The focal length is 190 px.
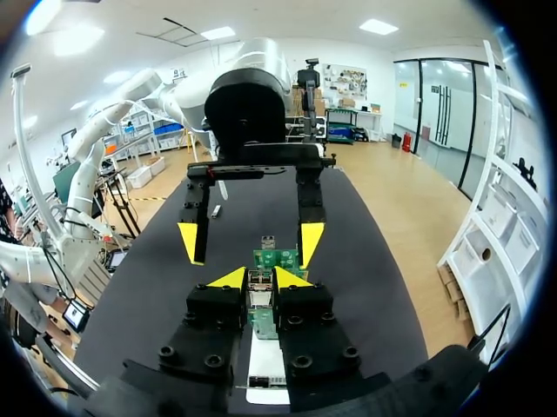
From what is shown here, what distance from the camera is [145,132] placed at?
3398 mm

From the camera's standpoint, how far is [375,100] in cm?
329.1

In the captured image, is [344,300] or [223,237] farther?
[223,237]

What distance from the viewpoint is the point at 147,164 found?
282.4 cm

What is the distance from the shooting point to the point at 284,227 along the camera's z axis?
18.16 inches

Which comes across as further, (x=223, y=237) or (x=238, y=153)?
(x=223, y=237)

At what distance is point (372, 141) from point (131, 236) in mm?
4741

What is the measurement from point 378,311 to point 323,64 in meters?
4.260

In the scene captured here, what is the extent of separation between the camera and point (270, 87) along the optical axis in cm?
11.5

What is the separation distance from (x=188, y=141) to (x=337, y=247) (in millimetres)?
4047

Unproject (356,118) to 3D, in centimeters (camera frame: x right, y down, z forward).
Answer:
(201.2, -187.5, 345.1)

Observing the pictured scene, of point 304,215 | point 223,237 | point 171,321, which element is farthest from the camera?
point 223,237

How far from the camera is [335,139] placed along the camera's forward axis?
131.09 inches

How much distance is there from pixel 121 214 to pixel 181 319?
5.234ft

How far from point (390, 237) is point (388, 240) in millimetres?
43

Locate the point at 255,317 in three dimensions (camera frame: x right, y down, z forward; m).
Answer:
(-0.011, 0.114, 0.156)

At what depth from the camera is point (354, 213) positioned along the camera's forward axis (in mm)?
483

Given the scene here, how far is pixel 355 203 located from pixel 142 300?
62.1 centimetres

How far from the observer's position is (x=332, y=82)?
3154 millimetres

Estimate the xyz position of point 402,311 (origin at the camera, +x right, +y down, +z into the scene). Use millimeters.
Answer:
(252, 203, 223)

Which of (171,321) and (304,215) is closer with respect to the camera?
(304,215)

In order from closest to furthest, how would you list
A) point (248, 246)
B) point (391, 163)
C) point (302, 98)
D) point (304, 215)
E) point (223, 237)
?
1. point (304, 215)
2. point (248, 246)
3. point (223, 237)
4. point (302, 98)
5. point (391, 163)

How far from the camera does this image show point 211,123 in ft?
0.470
